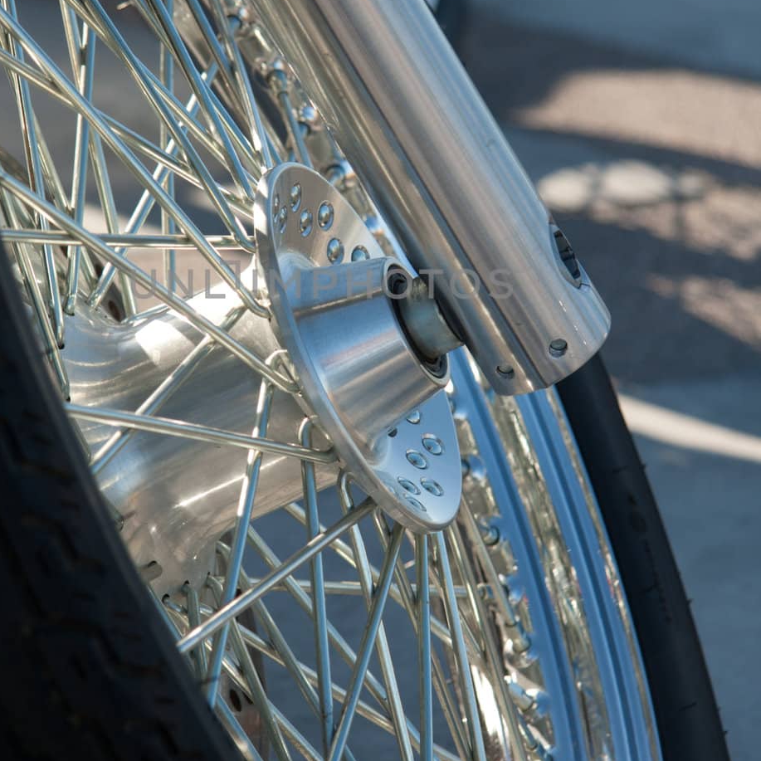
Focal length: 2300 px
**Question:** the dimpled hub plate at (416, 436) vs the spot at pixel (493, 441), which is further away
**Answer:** The spot at pixel (493, 441)

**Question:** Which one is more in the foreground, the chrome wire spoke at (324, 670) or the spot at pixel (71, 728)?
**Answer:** The spot at pixel (71, 728)

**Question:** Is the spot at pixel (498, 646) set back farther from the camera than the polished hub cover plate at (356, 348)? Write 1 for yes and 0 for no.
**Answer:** 1

